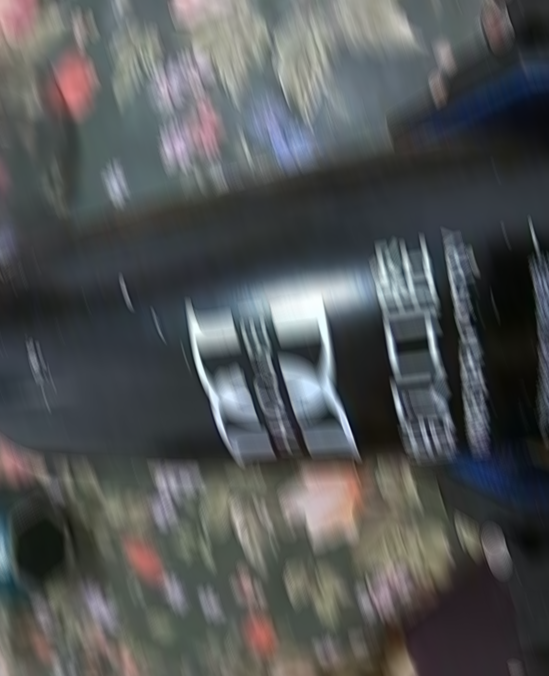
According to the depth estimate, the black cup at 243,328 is 0.076 meters from the camera.
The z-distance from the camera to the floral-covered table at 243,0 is 0.144 meters.
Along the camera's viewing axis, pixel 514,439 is 0.076 meters out.
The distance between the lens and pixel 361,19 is 0.134 meters.
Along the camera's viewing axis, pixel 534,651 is 0.066 meters out.
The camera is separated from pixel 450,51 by 0.127 meters.
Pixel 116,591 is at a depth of 0.226 meters.
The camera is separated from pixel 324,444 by 0.082 meters.
